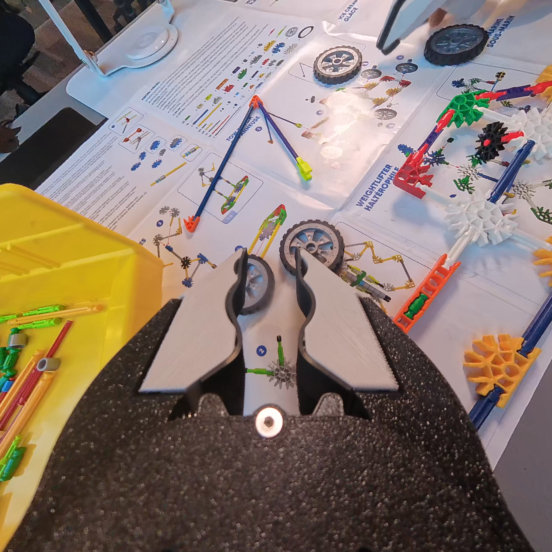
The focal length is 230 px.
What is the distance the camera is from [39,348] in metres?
0.185

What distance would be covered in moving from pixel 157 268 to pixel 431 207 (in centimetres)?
19.3

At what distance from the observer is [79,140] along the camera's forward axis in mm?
276

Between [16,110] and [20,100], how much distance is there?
937 mm

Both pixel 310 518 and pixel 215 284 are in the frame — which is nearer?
pixel 310 518

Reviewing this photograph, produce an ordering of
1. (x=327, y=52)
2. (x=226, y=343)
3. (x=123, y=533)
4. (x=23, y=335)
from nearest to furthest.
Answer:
(x=123, y=533)
(x=226, y=343)
(x=23, y=335)
(x=327, y=52)

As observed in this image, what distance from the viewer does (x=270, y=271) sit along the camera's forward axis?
16.4cm

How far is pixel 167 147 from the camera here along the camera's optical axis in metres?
0.239

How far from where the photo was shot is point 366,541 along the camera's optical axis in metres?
0.037

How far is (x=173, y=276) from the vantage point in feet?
0.611

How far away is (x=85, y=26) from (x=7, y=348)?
10.758ft

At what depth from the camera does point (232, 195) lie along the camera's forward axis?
202 millimetres

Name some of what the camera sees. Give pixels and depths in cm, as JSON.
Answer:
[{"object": "small wheel", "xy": [258, 286], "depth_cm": 16.3}, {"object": "rod-and-connector model", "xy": [482, 217], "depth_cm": 14.7}, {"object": "yellow bin", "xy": [74, 239], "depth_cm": 12.5}]

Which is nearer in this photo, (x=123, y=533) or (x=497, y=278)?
(x=123, y=533)

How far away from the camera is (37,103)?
327 mm

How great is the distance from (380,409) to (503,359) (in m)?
0.113

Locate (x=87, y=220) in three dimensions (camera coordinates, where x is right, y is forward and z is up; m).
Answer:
(-0.096, 0.118, 0.028)

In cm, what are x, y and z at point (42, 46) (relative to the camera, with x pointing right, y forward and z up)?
(-213.4, 211.3, 209.4)
